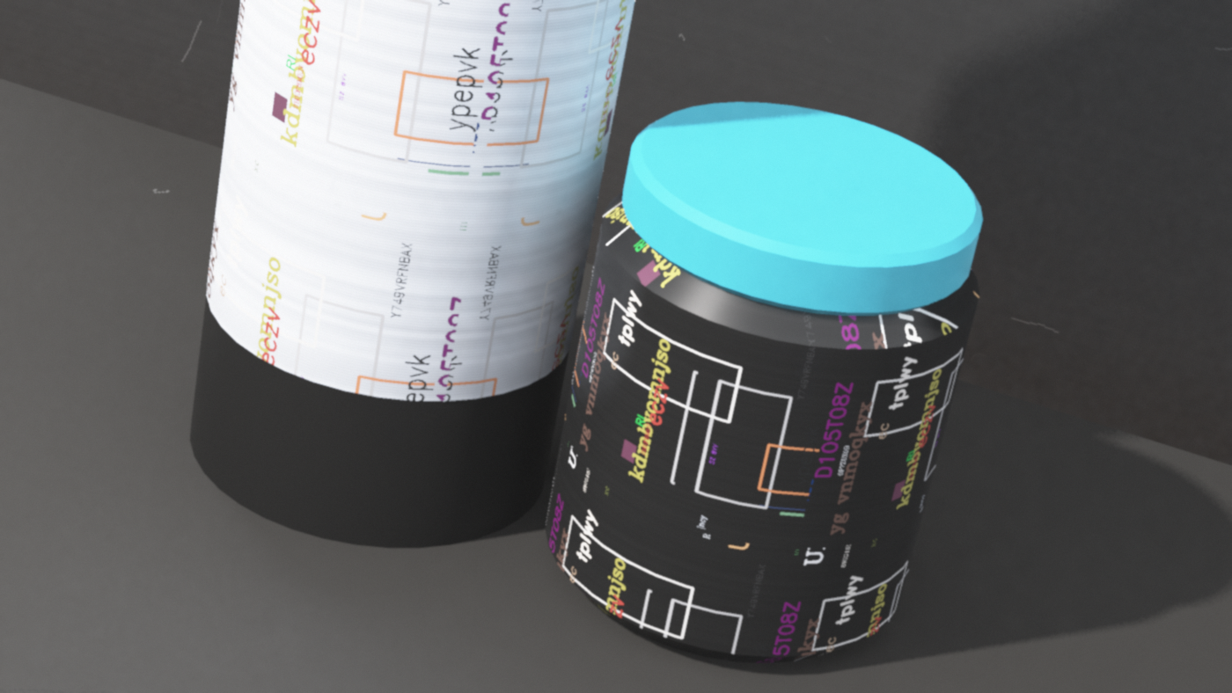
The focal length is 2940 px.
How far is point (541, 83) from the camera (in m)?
0.637
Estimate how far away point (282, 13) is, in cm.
63.7
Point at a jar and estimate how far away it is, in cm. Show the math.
Pixel: (763, 380)
Endpoints: (691, 653), (826, 113)
Size in the image = √((826 − 691)² + (653 − 113)²) = 557 px
Actual size ≈ 12.9 cm
Distance = focal length × actual size ÷ size in the image = 2940 × 12.9 ÷ 557 = 68.1 cm
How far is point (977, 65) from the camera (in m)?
0.835
